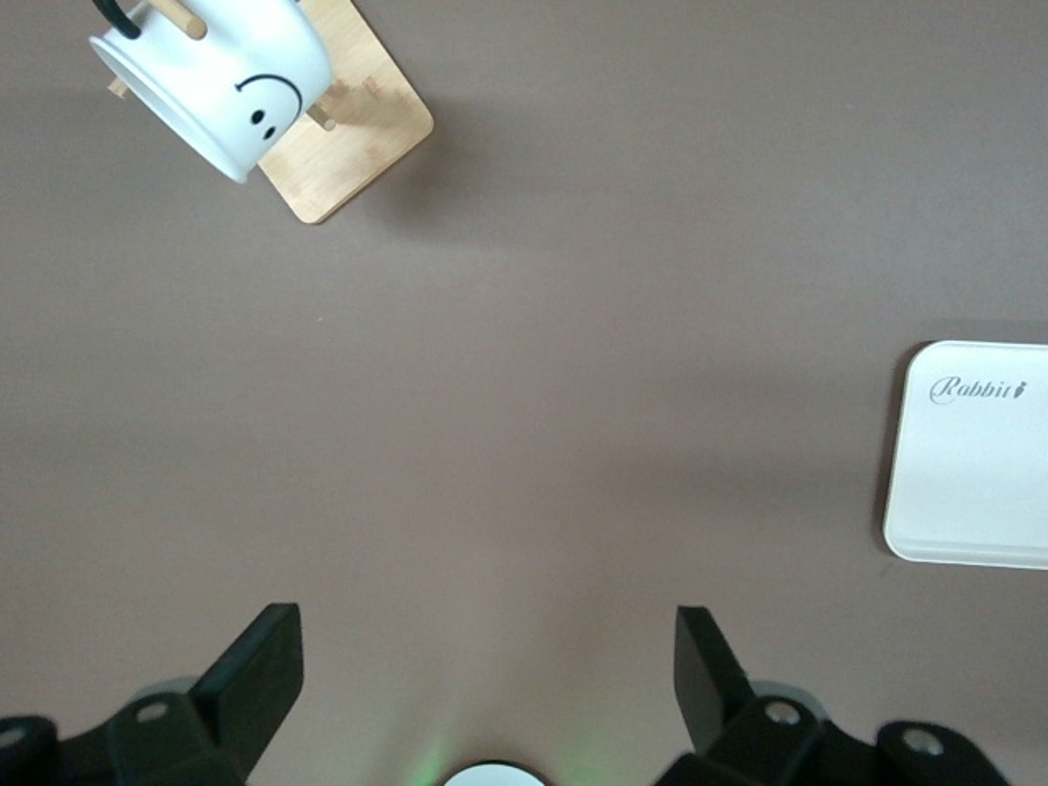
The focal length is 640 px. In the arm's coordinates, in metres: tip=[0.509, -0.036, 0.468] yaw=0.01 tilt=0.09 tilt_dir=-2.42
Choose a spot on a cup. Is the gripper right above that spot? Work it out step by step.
Cup: pixel (231, 89)
Going straight down, the gripper lands at: (550, 393)
Error right in the image ≈ -0.152 m
Error up in the image ≈ 0.201 m
Image right, in the arm's axes = (cos(yaw), sin(yaw)) = (cos(0.01), sin(0.01)) = (1.000, 0.010)
Image up, in the arm's axes = (-sin(yaw), cos(yaw)) = (-0.010, 1.000)
Move = error right × image right + error up × image up = -0.152 × (1.000, 0.010) + 0.201 × (-0.010, 1.000) = (-0.154, 0.199) m
Goal = tip + move = (0.509, -0.036) + (-0.154, 0.199) = (0.355, 0.163) m
Distance to move = √((-0.154)² + 0.199²) = 0.252 m
Lined up (within 0.02 m)? 0.252 ≥ 0.02, so no
